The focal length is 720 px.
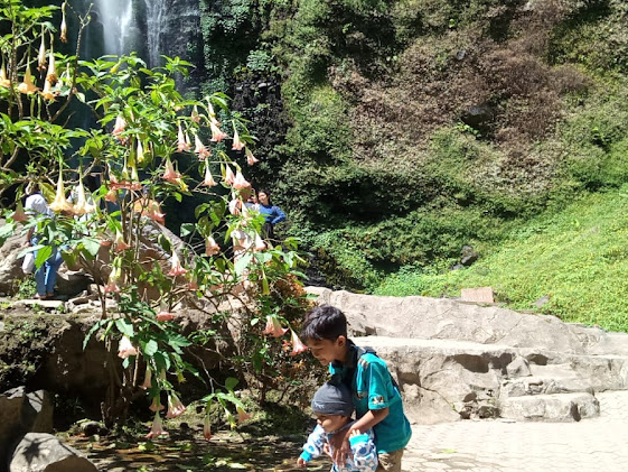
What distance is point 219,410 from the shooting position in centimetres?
617

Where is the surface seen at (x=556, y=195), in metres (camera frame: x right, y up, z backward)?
(5.99, 0.99, -18.04)

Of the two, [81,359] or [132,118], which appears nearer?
[132,118]

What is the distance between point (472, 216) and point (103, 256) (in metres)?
12.2

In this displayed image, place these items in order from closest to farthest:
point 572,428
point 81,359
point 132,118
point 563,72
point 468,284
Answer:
1. point 132,118
2. point 81,359
3. point 572,428
4. point 468,284
5. point 563,72

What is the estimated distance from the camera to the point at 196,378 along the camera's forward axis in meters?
6.39

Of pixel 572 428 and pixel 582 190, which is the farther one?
pixel 582 190

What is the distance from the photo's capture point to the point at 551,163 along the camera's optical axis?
726 inches

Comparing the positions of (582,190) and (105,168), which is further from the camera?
(582,190)

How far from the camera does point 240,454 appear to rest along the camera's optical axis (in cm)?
524

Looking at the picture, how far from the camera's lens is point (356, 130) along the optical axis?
63.2 ft

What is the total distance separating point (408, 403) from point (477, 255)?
11.2 metres

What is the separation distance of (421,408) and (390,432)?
4.30 metres

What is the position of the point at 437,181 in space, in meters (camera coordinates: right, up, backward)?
(3.15, 1.40, -18.65)

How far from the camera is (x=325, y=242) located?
18.4 metres

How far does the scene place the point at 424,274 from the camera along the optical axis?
17.7 metres

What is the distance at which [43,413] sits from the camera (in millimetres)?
4774

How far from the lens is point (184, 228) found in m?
5.24

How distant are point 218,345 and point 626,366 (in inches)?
194

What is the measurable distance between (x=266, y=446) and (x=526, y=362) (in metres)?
3.76

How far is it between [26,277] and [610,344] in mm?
7741

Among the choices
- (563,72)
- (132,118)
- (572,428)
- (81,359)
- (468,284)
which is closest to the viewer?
(132,118)

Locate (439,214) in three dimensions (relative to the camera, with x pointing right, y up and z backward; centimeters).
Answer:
(316, 54, -1838)
